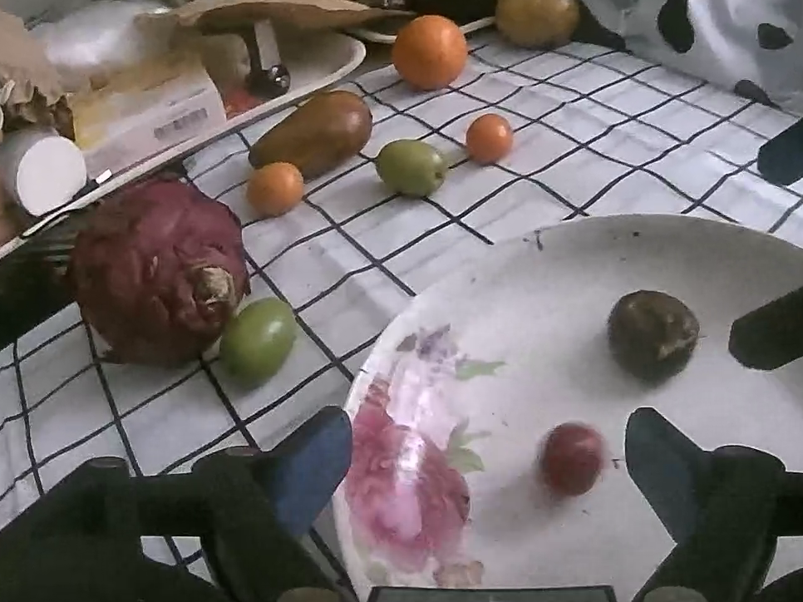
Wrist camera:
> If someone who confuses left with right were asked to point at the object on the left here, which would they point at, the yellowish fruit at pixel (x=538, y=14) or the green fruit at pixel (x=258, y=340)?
the yellowish fruit
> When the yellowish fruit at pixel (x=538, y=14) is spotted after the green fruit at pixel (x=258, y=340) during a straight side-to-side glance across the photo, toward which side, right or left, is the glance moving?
right
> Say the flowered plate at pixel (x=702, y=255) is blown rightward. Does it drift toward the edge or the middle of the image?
the edge
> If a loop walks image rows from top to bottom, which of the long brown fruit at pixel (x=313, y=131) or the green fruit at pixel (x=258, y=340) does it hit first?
the long brown fruit
